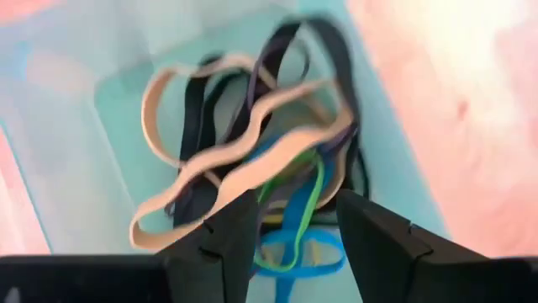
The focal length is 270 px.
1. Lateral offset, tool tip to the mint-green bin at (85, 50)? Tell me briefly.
From here, 152 millimetres to the left.
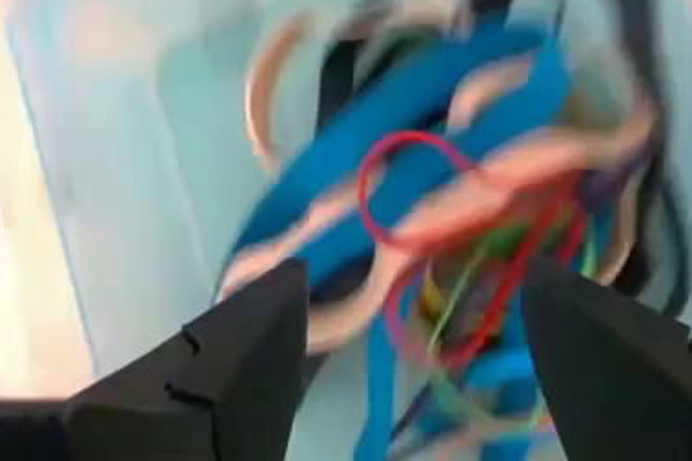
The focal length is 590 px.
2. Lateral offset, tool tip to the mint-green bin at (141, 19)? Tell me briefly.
From here, 102 millimetres to the left.
